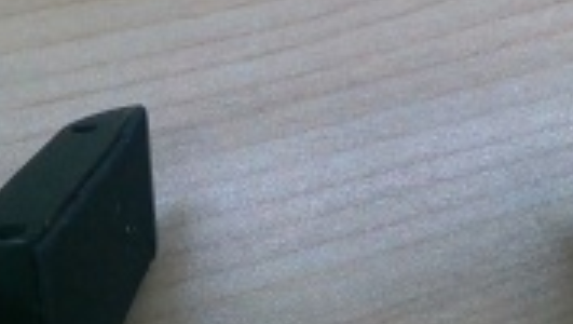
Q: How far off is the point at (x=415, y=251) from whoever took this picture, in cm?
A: That's 11 centimetres.
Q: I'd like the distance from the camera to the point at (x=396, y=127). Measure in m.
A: I'd estimate 0.12 metres.
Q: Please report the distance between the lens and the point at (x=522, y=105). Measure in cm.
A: Estimated at 12 centimetres.
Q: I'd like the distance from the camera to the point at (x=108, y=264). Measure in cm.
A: I'd estimate 8 centimetres.
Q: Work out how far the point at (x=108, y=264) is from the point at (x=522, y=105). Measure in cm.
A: Roughly 7 centimetres in a straight line.
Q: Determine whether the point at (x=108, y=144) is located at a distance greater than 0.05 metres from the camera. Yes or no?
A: Yes.
